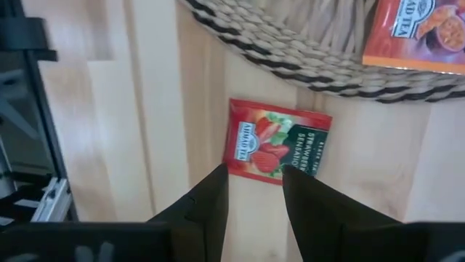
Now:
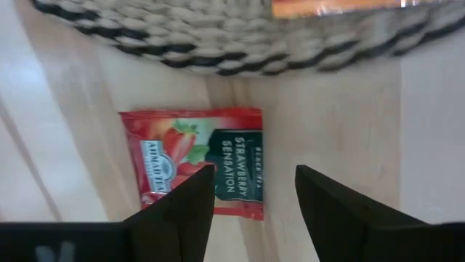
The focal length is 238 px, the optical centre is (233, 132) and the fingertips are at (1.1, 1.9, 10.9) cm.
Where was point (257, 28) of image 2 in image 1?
[346, 66]
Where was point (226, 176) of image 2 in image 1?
[293, 158]
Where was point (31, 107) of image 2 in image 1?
[161, 81]
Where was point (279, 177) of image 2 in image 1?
[330, 166]
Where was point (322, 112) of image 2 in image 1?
[372, 127]
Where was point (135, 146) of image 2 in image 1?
[233, 124]
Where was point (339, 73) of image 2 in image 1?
[390, 104]
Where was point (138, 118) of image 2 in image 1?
[242, 105]
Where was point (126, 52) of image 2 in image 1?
[250, 60]
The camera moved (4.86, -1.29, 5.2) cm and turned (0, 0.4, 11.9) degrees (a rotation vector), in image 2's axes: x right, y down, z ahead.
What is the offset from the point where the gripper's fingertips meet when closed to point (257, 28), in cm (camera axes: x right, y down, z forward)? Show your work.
Match in image 1: (346, 66)
Lens distortion: small
Corrected for the turn = (346, 66) rotated by (0, -0.4, -11.9) degrees = (328, 45)
Shift in x = 328 - 257 = 71 px
Pixels from centre = 328 - 233 = 95 px
Depth = (focal length · move right - pixels from centre · move ahead) / shift = (238 · 4.86 - 95 · 5.2) / 71 = (1156.68 - 494) / 71 = 662.68 / 71 = 9.3 cm
Right of the camera = (x - centre x) · depth / focal length = (257 - 233) · 9.3 / 238 = 0.9 cm
Down from the camera = (y - centre y) · depth / focal length = (28 - 132) · 9.3 / 238 = -4.1 cm
Offset = (right, down, depth) - fingertips = (0.9, -4.1, 9.3) - (1.1, 1.9, 10.9) = (-0.2, -6.0, -1.6) cm
Between the fingers? no
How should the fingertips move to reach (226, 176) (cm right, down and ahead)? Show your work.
Match in image 1: (293, 158)
Lens distortion: small
Corrected for the turn = (293, 158) rotated by (0, -0.4, -11.9) degrees = (295, 145)
Shift in x = 295 - 226 = 69 px
Pixels from centre = 295 - 233 = 62 px
Depth = (focal length · move right - pixels from centre · move ahead) / shift = (238 · 4.86 - 62 · 5.2) / 69 = (1156.68 - 322.4) / 69 = 834.28 / 69 = 12.1 cm
Right of the camera = (x - centre x) · depth / focal length = (226 - 233) · 12.1 / 238 = -0.4 cm
Down from the camera = (y - centre y) · depth / focal length = (176 - 132) · 12.1 / 238 = 2.2 cm
Offset = (right, down, depth) - fingertips = (-0.4, 2.2, 12.1) - (1.1, 1.9, 10.9) = (-1.5, 0.3, 1.2) cm
Between the fingers? maybe
